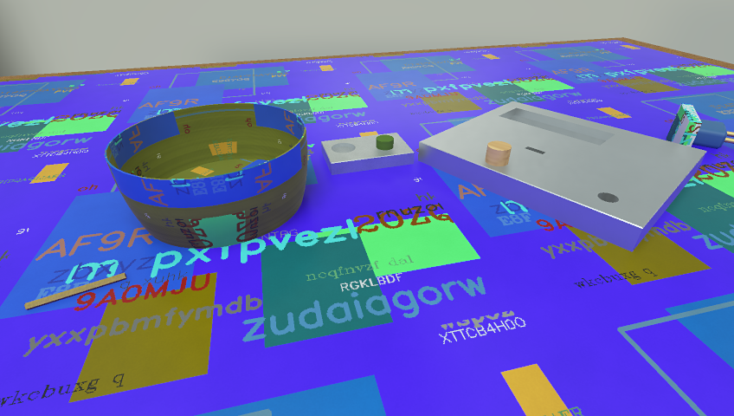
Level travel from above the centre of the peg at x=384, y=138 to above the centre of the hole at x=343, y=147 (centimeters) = 3.7
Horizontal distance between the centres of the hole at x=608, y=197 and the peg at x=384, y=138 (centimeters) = 17.8
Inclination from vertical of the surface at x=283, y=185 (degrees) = 4
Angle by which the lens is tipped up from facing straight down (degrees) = 57
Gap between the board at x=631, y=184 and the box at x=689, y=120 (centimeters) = 0.8
